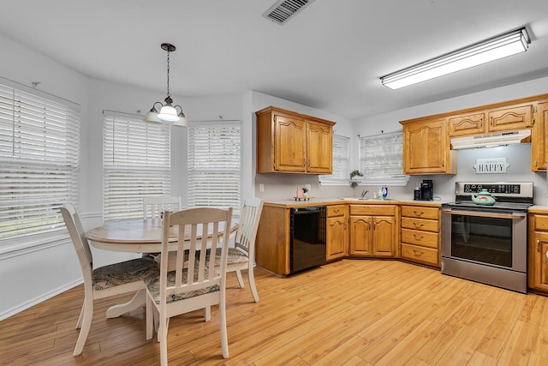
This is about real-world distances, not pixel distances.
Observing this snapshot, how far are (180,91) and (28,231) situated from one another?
245 cm

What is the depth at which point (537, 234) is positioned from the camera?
109 inches

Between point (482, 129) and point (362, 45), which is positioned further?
point (482, 129)

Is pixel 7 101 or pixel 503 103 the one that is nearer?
pixel 7 101

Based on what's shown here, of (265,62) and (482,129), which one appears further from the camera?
(482,129)

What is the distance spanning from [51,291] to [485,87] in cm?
594

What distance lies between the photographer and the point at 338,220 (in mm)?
3920

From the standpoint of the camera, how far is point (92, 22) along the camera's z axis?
7.21 feet

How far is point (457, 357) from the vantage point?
1.78 meters

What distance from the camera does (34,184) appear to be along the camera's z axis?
270 cm

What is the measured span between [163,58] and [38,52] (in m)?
1.27

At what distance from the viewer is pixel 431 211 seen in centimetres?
359

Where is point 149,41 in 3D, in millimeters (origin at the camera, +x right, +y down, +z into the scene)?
(-1210, -1372, 2479)

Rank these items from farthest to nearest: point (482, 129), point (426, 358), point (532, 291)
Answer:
point (482, 129)
point (532, 291)
point (426, 358)

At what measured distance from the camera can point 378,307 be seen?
2.51 m

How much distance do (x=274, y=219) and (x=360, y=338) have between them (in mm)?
1733

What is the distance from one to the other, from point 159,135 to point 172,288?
9.10 ft

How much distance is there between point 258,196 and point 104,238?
7.15ft

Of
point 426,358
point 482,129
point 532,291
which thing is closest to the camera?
point 426,358

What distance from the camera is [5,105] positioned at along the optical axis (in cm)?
246

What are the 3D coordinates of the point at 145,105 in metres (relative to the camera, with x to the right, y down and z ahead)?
(-1.87, -1.14, 3.72)

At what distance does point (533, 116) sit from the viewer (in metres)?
3.08

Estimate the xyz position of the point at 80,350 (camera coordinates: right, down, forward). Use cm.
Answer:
(-138, 119, 182)
